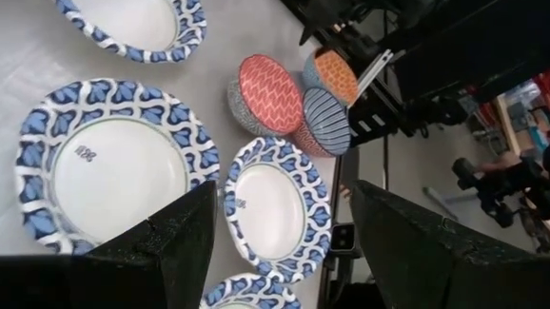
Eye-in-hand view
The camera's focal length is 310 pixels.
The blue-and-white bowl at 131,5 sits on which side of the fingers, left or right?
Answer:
left
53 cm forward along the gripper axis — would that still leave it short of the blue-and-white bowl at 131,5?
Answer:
no
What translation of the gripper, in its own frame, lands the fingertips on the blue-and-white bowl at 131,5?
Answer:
left: 17.0 cm, up: 8.6 cm and forward: 32.9 cm
